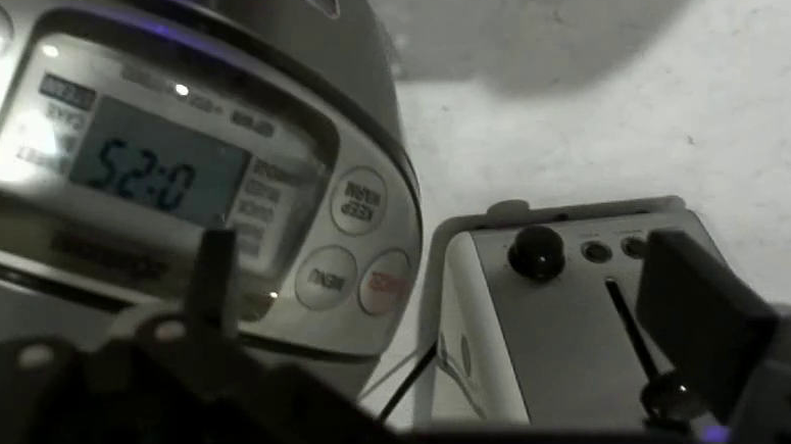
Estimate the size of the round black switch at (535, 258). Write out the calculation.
Actual size ≈ 3.1 cm
Edges: (526, 277), (551, 228)
Apparent size = √((551 - 526)² + (277 - 228)²) = 55 px
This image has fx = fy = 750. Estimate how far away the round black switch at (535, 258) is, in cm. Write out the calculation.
Distance from the camera = focal length · actual size / apparent size = 750 · 3.1 / 55 = 42.3 cm
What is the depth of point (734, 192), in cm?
45.8
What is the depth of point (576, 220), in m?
0.440
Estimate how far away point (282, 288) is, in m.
0.210
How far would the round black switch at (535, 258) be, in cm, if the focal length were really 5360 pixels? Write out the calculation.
Distance from the camera = focal length · actual size / apparent size = 5360 · 3.1 / 55 = 302.1 cm
